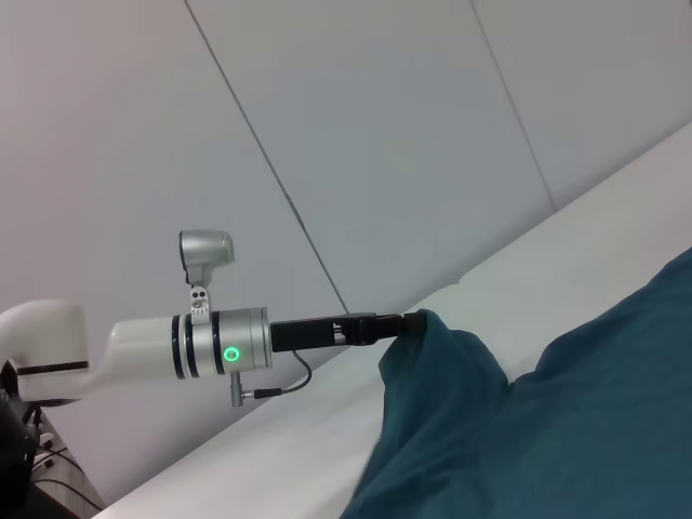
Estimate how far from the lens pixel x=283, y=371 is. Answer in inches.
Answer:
36.2 in
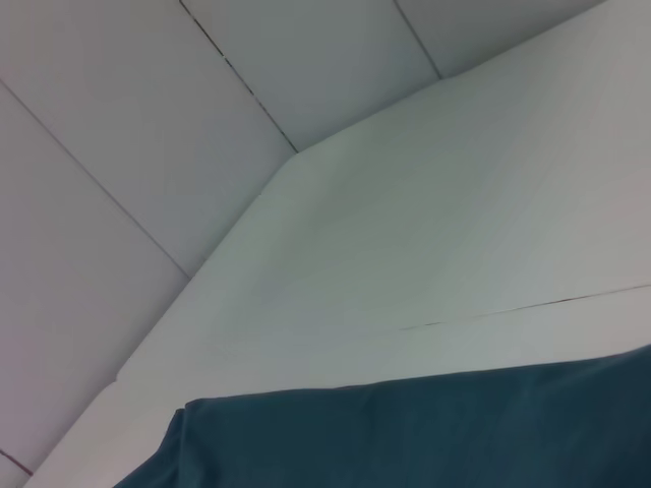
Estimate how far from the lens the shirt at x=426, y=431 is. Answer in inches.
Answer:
16.4 in
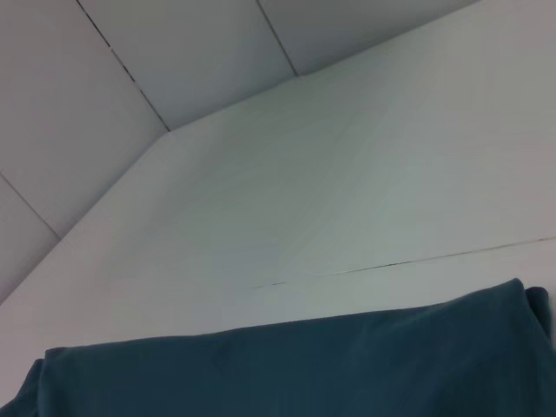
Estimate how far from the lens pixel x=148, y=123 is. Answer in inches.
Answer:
46.8 in
